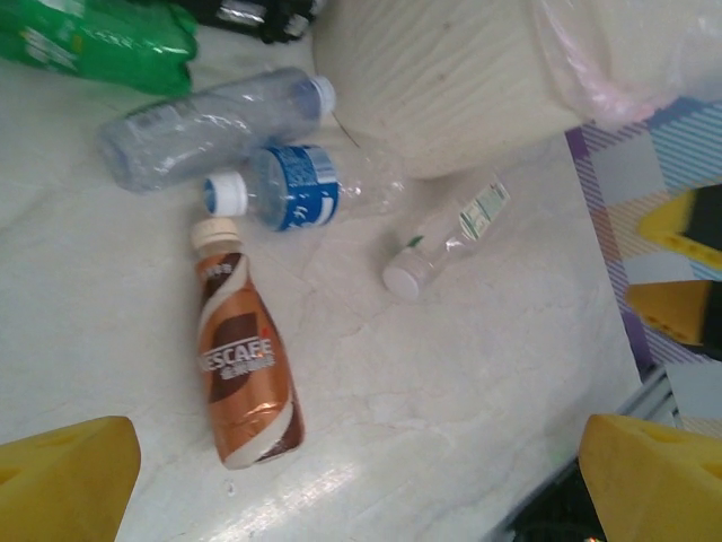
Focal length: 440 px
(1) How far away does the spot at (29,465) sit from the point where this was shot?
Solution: The spot at (29,465) sits about 0.068 meters away.
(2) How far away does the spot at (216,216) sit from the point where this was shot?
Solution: The spot at (216,216) sits about 0.308 meters away.
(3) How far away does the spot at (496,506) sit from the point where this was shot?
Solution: The spot at (496,506) sits about 0.446 meters away.
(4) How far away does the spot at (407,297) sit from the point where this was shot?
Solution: The spot at (407,297) sits about 0.404 meters away.
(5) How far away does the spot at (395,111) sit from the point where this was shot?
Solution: The spot at (395,111) sits about 0.370 meters away.
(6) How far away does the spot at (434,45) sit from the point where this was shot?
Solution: The spot at (434,45) sits about 0.305 meters away.
